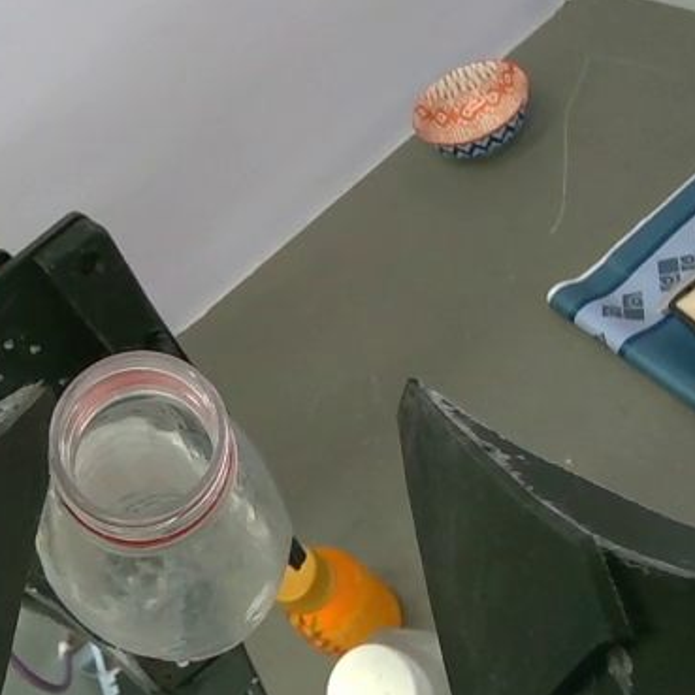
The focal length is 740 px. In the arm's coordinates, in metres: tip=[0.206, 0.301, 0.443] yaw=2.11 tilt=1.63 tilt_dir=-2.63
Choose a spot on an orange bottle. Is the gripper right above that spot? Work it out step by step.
Orange bottle: pixel (351, 601)
Going straight down, the gripper lands at: (232, 404)
Offset right in the picture ≈ -0.110 m (as if seen from straight overhead; perspective puts the point's pixel right of the landing spot)
Offset up in the picture ≈ 0.101 m (as if seen from straight overhead; perspective puts the point's pixel below the landing spot)
Picture right, in the arm's axes = (cos(yaw), sin(yaw)) = (cos(2.11), sin(2.11)) = (-0.513, 0.858)
Picture up, in the arm's axes = (-sin(yaw), cos(yaw)) = (-0.858, -0.513)
Move = offset right × picture right + offset up × picture up = -0.110 × (-0.513, 0.858) + 0.101 × (-0.858, -0.513) = (-0.030, -0.146) m
New position = tip + move = (0.206, 0.301) + (-0.030, -0.146) = (0.176, 0.155) m
Length of the move = √((-0.030)² + (-0.146)²) = 0.149 m
Lined up (within 0.02 m)? 0.149 ≥ 0.02, so no
